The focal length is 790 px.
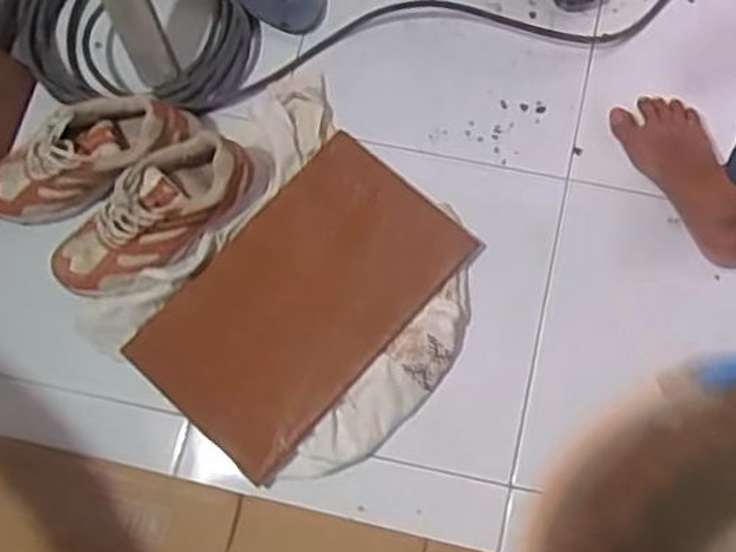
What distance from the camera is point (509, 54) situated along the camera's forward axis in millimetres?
1076

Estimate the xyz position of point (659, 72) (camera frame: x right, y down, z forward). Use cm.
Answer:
(40.3, -28.2, 105.4)

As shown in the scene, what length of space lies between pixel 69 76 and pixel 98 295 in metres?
0.315

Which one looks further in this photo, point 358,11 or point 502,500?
point 358,11

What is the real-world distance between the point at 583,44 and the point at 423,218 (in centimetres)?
34.0

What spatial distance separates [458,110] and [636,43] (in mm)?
267

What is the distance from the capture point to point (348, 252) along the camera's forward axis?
1012mm

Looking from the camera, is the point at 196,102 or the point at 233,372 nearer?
the point at 233,372

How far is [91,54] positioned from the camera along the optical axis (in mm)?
1100

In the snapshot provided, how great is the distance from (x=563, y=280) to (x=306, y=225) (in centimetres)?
33.8

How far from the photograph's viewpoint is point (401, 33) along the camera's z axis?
1.104 m

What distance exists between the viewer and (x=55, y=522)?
976 mm

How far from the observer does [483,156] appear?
1046 mm

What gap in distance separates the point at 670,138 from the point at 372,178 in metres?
0.392

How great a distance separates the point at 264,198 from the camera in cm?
104.7

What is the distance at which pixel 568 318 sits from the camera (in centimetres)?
98.8

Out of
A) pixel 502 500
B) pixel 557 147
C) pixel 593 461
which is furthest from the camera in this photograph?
pixel 557 147

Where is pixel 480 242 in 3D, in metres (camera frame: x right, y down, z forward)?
(0.146, -0.043, 1.008)

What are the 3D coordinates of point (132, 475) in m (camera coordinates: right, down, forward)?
(-0.280, 0.240, 0.991)

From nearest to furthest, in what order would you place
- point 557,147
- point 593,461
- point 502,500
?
point 593,461
point 502,500
point 557,147

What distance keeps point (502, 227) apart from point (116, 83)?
55.9 centimetres

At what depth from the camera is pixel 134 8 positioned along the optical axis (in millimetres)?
997

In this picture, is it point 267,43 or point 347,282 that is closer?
point 347,282
